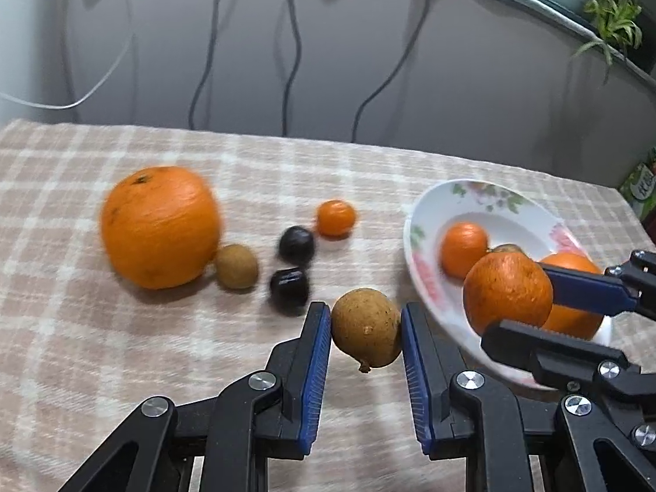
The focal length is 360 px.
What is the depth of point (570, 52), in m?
0.481
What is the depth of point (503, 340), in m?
0.117
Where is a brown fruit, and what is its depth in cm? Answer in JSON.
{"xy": [366, 327], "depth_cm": 11.5}
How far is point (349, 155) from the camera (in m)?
0.319
